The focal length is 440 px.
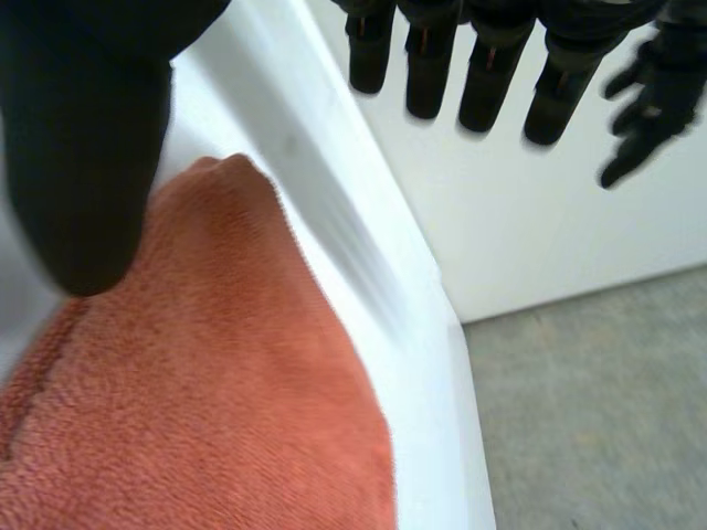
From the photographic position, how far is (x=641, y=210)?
2.185ft

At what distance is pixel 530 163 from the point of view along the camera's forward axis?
23.97 inches

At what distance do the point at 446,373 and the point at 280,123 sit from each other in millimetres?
401

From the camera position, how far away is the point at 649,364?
651 millimetres

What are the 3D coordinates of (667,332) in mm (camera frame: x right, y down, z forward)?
(495, 111, 671)

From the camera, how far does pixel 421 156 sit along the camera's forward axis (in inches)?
23.74

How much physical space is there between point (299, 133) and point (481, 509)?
19.29 inches

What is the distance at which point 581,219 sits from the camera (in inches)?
26.40

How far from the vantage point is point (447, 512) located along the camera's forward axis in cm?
39.7

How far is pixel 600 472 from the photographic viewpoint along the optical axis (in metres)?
0.585

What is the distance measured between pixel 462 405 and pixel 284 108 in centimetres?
46.9

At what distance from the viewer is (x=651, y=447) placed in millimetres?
578

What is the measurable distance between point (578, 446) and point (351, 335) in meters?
0.489

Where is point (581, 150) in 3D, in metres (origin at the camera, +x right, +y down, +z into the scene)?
(0.322, -0.154, 0.601)

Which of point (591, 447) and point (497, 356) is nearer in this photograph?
point (591, 447)

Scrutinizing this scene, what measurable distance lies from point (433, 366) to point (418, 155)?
0.932 ft

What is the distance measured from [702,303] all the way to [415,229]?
1.536 feet

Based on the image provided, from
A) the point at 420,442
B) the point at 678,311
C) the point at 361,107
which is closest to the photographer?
the point at 420,442

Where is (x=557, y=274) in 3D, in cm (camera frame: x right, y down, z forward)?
(35.9, 2.2, 74.9)

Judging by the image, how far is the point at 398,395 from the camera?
1.222ft

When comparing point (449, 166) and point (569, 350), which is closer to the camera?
point (449, 166)

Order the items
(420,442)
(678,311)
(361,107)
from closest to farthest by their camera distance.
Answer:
(420,442) → (361,107) → (678,311)

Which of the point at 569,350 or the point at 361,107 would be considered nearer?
the point at 361,107
